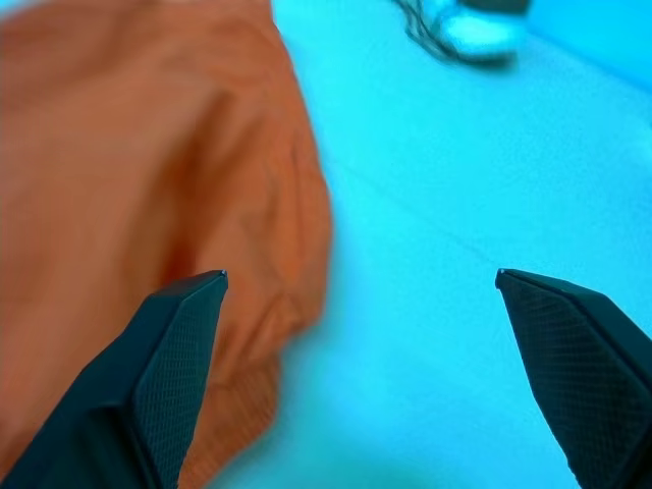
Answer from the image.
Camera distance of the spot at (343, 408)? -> 17.1 centimeters
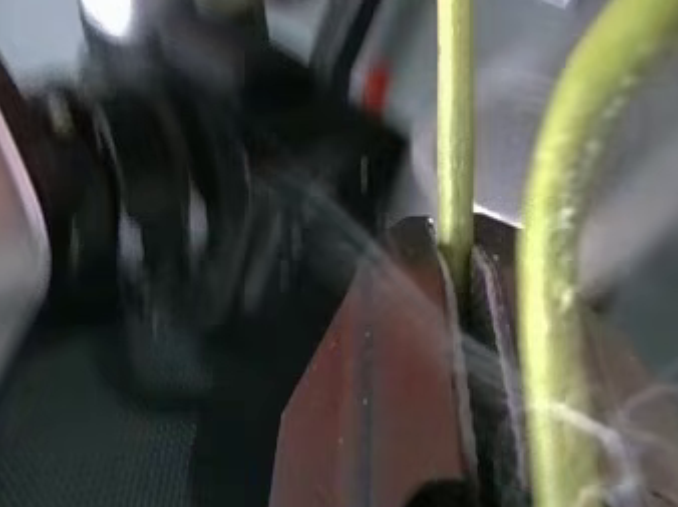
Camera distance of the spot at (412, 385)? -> 6.6 centimeters
